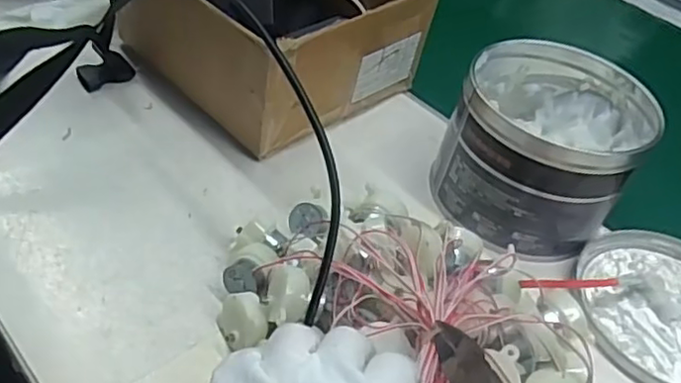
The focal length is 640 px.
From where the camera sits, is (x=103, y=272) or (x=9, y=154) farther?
(x=9, y=154)

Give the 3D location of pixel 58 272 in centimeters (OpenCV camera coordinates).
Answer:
(-17.5, 5.1, 38.6)

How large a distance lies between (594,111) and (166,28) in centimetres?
33.7

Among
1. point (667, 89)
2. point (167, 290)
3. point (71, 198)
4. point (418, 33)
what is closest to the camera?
point (167, 290)

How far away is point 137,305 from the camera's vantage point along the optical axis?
0.38m

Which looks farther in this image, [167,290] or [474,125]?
[474,125]

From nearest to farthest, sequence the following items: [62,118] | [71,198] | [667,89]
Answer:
1. [71,198]
2. [62,118]
3. [667,89]

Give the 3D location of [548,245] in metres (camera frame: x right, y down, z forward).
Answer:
(0.145, 0.038, 0.466)

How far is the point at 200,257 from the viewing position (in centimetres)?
41.5

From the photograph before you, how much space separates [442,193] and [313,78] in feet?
0.42

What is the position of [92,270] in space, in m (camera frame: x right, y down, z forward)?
(-0.157, 0.050, 0.394)

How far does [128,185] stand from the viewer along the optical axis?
45.1 cm

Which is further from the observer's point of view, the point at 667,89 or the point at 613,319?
the point at 667,89

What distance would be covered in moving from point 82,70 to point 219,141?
142mm

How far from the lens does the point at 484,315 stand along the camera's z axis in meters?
0.35

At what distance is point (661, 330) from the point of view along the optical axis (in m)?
0.44

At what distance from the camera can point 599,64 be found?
0.48 m

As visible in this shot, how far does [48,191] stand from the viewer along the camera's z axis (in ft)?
1.42

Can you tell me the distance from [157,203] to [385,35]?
0.717ft

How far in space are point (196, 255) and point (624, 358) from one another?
27.5 cm

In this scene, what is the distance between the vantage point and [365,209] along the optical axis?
0.44 m

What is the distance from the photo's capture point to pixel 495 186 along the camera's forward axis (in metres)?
0.44

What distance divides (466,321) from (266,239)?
0.14m
